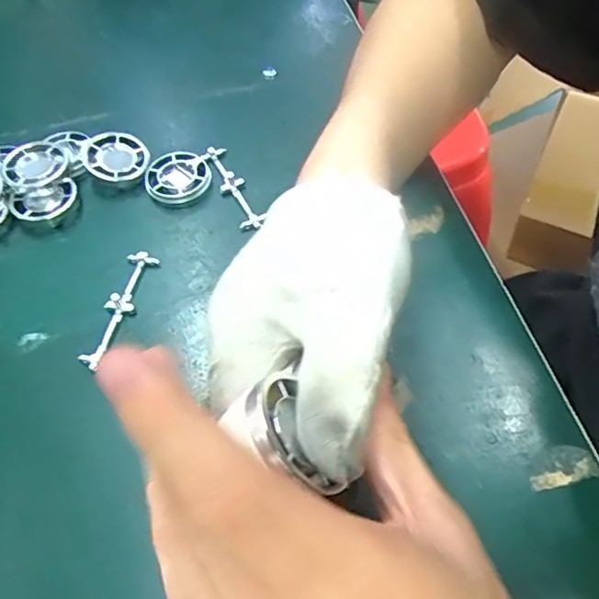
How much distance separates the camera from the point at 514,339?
28.8 centimetres

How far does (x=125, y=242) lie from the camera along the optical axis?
321 millimetres

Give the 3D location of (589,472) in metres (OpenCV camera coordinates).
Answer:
(0.125, 0.075, 0.243)

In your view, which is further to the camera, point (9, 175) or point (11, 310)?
point (9, 175)

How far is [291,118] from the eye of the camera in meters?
0.762

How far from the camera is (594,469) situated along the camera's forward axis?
0.244 m

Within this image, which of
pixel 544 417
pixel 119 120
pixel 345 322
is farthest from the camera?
pixel 119 120

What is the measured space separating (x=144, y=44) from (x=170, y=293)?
0.403 m

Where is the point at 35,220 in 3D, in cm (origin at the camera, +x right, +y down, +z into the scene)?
(-15.4, -4.6, 32.9)

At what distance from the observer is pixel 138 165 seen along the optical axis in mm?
348

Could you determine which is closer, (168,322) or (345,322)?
(345,322)

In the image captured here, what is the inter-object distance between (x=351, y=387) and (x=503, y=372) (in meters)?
0.145

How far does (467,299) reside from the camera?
1.005 ft

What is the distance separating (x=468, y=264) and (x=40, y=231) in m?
0.248

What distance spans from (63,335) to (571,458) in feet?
0.827

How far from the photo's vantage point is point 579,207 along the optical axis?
3.322ft

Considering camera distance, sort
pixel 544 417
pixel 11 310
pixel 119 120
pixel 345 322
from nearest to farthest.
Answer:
pixel 345 322 < pixel 544 417 < pixel 11 310 < pixel 119 120

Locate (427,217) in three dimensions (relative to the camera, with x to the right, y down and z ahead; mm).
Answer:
(74, -48, 327)

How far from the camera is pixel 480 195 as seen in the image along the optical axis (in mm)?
805

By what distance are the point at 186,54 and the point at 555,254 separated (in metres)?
0.867

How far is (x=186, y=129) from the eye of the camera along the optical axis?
728 mm

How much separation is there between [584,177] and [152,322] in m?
0.909

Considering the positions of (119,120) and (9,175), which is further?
(119,120)
